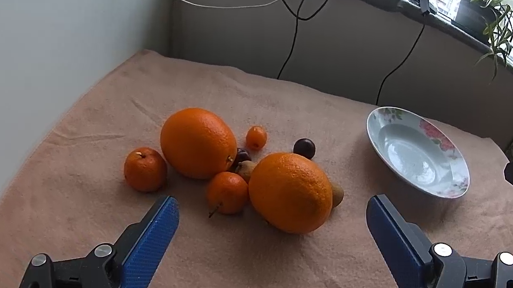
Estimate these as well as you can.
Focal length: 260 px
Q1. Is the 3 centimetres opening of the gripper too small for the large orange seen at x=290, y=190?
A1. Yep

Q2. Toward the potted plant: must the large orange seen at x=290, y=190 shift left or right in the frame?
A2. Right

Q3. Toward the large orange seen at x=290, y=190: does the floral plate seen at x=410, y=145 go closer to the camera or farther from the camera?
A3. Closer

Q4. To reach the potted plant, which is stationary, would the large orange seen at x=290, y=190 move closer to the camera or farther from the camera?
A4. Farther

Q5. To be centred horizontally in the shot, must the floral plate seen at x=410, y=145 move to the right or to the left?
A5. Left

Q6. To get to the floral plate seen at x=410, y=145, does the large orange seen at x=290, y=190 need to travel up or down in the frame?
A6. Up

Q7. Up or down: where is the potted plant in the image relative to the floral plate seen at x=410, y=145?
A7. Up

